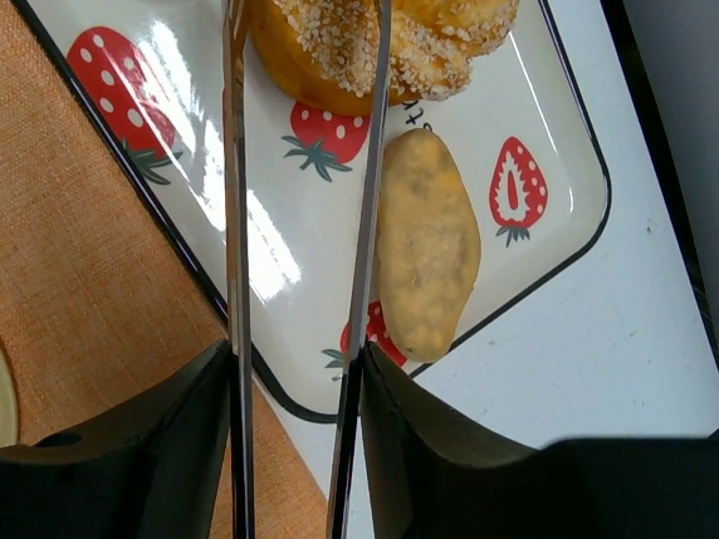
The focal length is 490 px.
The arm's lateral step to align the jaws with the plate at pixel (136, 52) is 0.086 m to the left.
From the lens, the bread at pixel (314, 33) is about 0.199 m away.
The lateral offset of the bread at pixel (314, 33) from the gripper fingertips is 0.005 m to the right.
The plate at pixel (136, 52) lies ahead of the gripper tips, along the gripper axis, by 0.169 m.
